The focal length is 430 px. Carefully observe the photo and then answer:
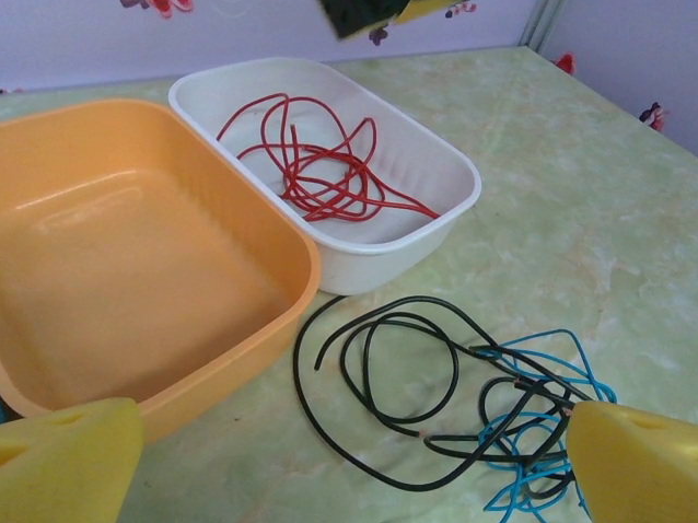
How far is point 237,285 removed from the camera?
0.992 ft

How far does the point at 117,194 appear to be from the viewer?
0.343 metres

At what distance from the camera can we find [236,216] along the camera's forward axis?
1.004 feet

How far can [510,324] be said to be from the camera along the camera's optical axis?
1.051ft

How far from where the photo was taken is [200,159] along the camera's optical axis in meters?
0.312

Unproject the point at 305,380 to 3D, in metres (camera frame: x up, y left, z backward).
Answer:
(-0.074, 0.027, -0.268)

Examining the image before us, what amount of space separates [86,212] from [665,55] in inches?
29.22

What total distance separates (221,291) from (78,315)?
8.9cm

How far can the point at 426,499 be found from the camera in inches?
9.16

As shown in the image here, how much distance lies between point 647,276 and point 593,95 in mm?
359

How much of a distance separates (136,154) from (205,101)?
0.246ft

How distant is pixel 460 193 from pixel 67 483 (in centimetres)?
31.4

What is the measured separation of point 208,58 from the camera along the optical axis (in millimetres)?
520

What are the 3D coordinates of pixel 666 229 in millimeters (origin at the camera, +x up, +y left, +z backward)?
(32, -319, -427)

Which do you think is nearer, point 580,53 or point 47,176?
point 47,176

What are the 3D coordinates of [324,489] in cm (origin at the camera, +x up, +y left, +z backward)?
(-12.2, 1.3, -22.9)

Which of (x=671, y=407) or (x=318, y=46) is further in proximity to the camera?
(x=318, y=46)

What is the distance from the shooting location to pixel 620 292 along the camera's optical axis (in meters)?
0.359

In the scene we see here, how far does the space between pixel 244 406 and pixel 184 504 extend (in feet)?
0.187

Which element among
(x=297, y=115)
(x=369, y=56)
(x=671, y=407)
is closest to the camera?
(x=671, y=407)

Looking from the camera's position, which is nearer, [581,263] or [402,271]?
[402,271]

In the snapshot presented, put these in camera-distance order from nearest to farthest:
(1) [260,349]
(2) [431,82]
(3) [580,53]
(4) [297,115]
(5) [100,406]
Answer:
1. (5) [100,406]
2. (1) [260,349]
3. (4) [297,115]
4. (2) [431,82]
5. (3) [580,53]

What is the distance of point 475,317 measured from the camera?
32.0cm
